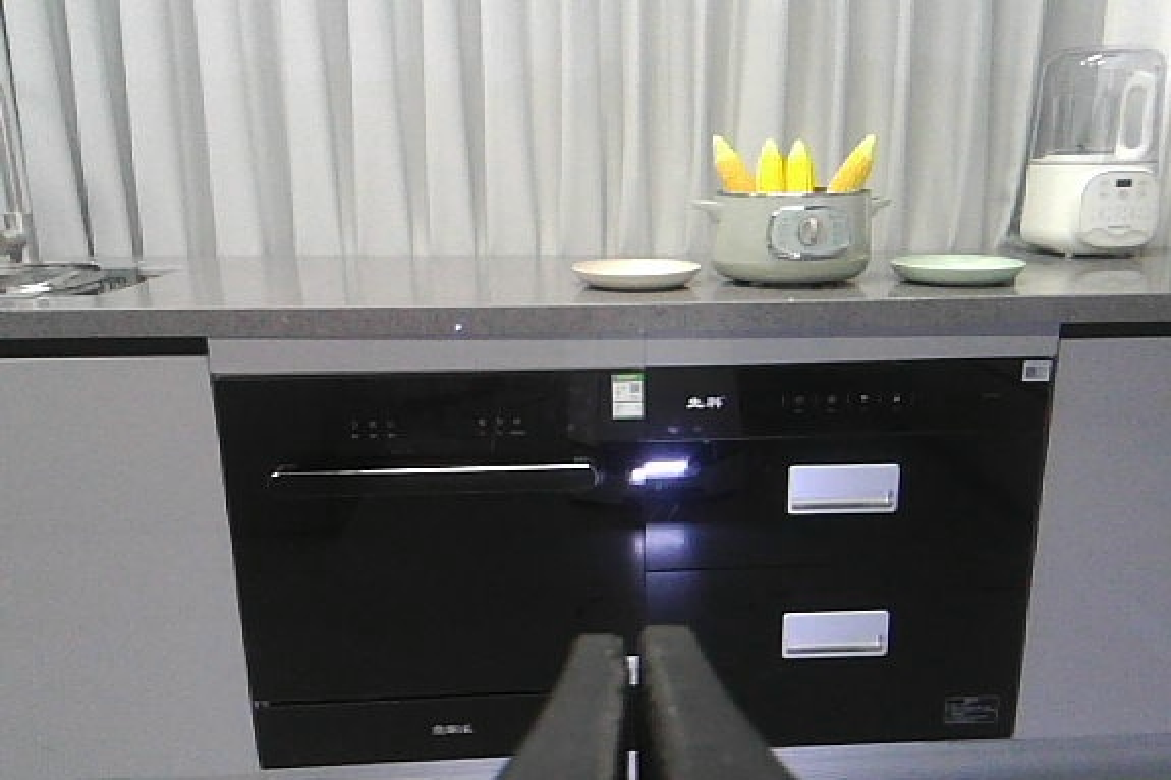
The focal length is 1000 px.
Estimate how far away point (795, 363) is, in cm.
141.0
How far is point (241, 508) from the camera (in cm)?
140.8
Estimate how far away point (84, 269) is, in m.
1.71
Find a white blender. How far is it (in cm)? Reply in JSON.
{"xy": [1094, 153], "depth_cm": 183.3}
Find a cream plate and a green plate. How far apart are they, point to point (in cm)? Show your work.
Cream plate: pixel (636, 273), depth ≈ 159.8 cm
Green plate: pixel (958, 267), depth ≈ 158.8 cm
Gap across the image ≈ 50.6 cm
Depth gap = 159.8 − 158.8 = 1.0 cm
Straight-line distance = √(gap across the image² + depth gap²) = √(50.6² + 1.0²) = 50.6 cm
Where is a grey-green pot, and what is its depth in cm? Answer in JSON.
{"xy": [789, 235], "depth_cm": 143.7}
